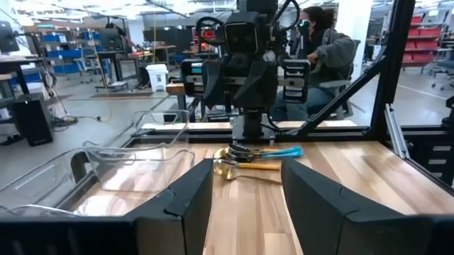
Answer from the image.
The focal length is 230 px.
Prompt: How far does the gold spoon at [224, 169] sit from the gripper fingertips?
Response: 17.3 inches.

